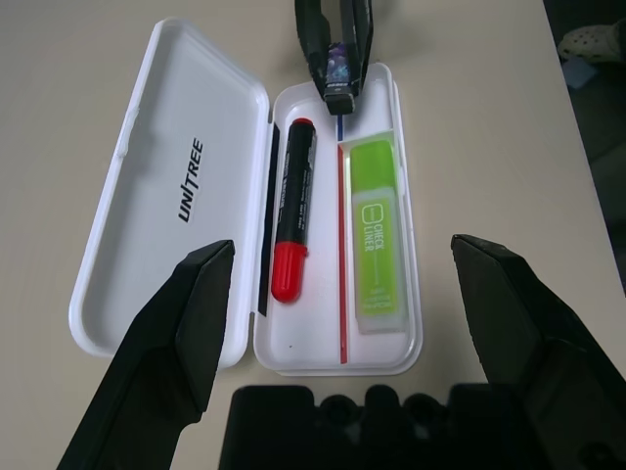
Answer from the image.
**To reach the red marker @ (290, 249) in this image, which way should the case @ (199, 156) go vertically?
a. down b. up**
a. down

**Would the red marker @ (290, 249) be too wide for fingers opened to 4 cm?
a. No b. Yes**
a. No

